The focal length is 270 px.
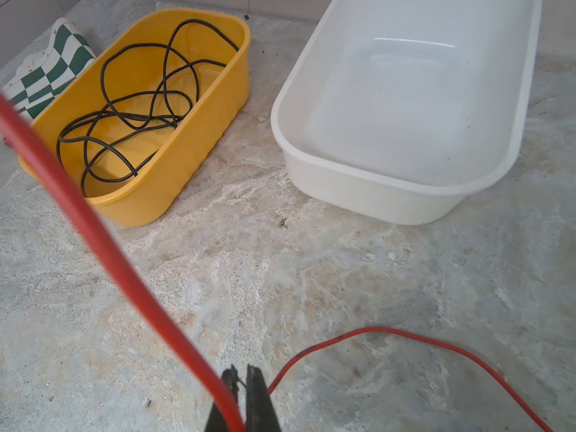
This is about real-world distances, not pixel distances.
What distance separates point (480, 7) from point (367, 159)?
0.172 m

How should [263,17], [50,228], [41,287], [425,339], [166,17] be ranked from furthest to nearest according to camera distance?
[263,17], [166,17], [50,228], [41,287], [425,339]

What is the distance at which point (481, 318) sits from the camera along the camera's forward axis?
0.211 meters

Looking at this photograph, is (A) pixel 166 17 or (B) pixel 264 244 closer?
(B) pixel 264 244

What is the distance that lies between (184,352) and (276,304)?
0.165 m

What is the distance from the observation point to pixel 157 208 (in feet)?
0.786

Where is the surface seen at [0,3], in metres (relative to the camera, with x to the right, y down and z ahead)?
(-0.529, -0.370, 0.438)

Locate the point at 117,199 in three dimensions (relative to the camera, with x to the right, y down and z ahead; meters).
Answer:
(-0.135, -0.012, 0.194)

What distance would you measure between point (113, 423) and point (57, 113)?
0.284 m

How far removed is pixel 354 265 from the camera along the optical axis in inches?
9.07

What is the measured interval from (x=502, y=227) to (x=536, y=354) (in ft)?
0.282

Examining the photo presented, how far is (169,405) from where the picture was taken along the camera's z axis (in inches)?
7.20

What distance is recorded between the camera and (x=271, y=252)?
238 millimetres

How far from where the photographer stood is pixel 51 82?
1.202ft

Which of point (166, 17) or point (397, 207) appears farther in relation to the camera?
point (166, 17)

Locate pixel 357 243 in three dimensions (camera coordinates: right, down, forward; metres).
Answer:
(0.056, 0.023, 0.239)

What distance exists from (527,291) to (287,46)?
0.346 metres

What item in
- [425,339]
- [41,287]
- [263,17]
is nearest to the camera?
[425,339]

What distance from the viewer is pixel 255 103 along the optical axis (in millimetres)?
327

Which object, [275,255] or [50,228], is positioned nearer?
[275,255]

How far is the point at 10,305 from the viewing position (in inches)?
8.64

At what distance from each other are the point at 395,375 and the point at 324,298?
6.5 centimetres

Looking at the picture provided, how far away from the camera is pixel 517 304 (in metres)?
0.215
